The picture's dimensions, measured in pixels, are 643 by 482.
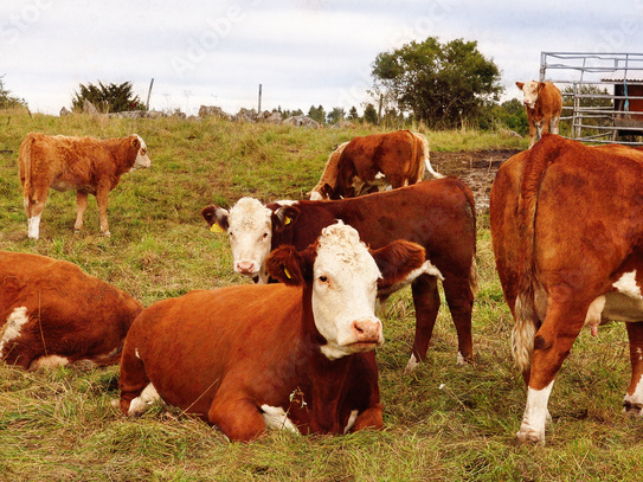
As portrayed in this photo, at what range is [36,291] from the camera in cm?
755

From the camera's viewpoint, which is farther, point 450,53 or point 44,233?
point 450,53

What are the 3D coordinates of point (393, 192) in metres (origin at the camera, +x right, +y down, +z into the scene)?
(0.65, -0.44, 7.98)

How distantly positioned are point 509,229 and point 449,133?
16.3m

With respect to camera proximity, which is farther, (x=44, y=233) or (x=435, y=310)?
(x=44, y=233)

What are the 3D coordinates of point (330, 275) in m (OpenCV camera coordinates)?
(0.05, 0.20, 5.15)

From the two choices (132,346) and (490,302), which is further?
(490,302)

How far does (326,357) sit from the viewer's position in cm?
533

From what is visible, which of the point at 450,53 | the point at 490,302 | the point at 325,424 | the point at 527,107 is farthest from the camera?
the point at 450,53

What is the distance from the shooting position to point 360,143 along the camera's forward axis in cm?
1540

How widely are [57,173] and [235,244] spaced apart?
21.4 feet

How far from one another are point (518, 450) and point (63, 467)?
252 cm

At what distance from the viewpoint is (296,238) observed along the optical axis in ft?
26.6

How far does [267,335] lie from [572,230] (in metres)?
2.00

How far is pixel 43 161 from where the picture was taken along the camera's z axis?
44.4 ft

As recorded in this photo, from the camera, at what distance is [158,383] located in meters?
6.24

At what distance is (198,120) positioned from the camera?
71.1 ft

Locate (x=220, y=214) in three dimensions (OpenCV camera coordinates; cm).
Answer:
(-97, -25, 852)

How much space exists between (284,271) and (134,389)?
6.34 ft

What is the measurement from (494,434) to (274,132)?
50.0ft

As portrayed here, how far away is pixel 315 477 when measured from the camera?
15.0ft

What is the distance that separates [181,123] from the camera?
20.8 metres

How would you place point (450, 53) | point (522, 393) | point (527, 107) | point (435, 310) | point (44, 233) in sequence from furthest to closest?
point (450, 53)
point (527, 107)
point (44, 233)
point (435, 310)
point (522, 393)
